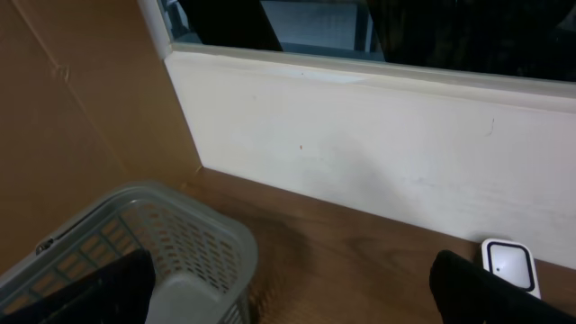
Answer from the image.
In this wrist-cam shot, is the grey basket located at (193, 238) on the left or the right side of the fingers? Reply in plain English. To reach the grey basket located at (193, 238), the hand has to go left.
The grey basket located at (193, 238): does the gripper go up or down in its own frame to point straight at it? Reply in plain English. For pointing at the grey basket located at (193, 238), the required vertical shift in the gripper's frame is down.
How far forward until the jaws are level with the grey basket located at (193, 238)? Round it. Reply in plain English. Ignoring sideways offset, the grey basket located at (193, 238) is ahead of the fingertips along the gripper's pointing direction by 32 centimeters.
